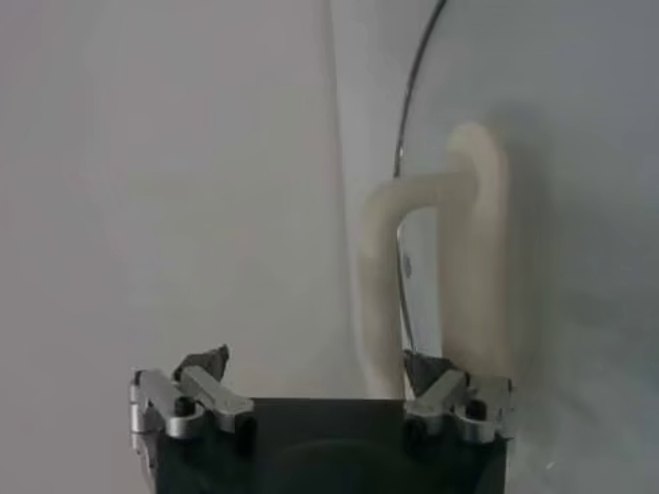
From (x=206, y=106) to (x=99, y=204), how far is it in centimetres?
14.8

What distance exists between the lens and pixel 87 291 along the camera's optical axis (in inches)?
18.10

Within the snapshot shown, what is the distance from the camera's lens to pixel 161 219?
0.453 metres

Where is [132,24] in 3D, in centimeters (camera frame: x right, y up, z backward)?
(-18.4, 20.7, -39.9)

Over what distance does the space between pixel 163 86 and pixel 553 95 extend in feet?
1.220

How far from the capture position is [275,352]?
0.524 meters

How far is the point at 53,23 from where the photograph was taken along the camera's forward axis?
15.18 inches

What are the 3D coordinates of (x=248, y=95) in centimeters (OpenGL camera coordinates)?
(-8.1, 15.0, -43.6)

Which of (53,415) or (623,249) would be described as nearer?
(623,249)

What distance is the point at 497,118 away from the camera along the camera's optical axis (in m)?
0.183

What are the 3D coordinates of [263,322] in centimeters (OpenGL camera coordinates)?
(-7.7, -8.8, -51.0)

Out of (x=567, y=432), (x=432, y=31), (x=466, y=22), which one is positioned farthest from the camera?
(x=432, y=31)

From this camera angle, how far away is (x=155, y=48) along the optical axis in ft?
1.339

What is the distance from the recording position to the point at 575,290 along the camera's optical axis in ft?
0.506

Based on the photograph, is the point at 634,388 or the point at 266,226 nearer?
the point at 634,388

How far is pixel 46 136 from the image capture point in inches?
16.14

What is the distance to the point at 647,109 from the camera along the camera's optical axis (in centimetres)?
12.0

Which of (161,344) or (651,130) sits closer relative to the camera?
(651,130)

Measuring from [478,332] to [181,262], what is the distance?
35.5 centimetres

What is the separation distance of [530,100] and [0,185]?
0.470 metres

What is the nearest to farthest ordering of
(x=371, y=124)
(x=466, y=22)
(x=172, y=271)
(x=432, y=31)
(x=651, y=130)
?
1. (x=651, y=130)
2. (x=466, y=22)
3. (x=432, y=31)
4. (x=371, y=124)
5. (x=172, y=271)

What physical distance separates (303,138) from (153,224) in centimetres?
18.1

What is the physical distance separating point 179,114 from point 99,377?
0.310m
